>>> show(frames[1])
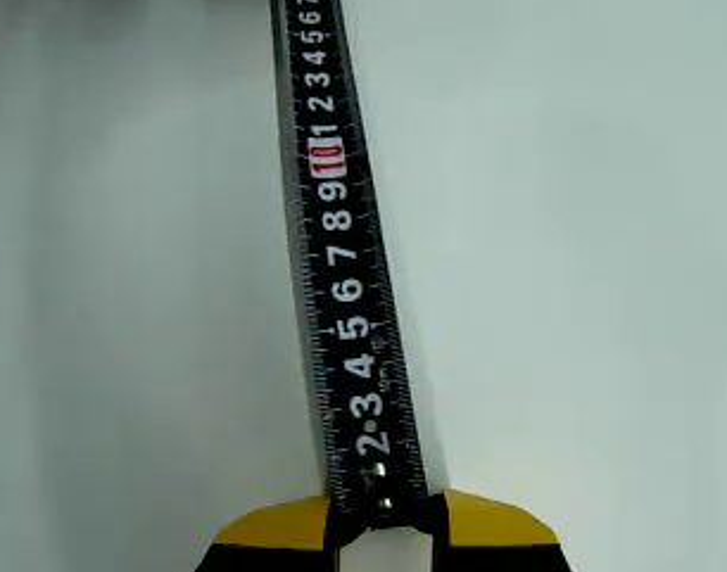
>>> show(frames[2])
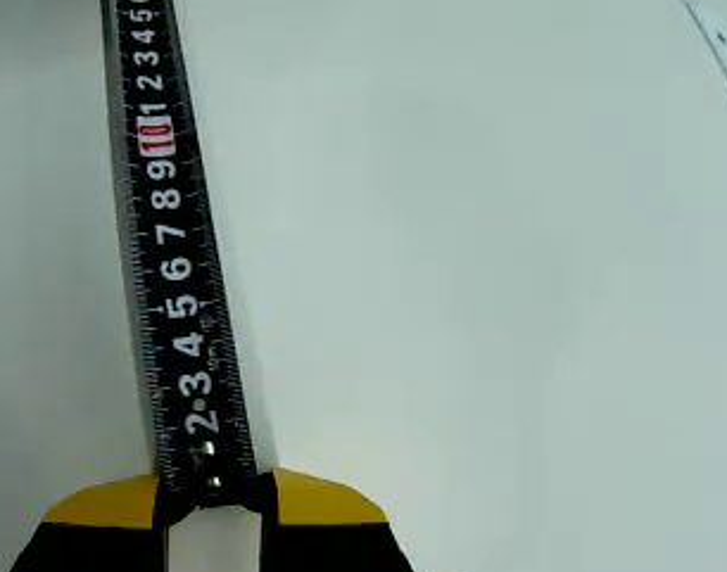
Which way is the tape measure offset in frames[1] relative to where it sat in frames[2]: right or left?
right

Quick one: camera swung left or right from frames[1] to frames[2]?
right

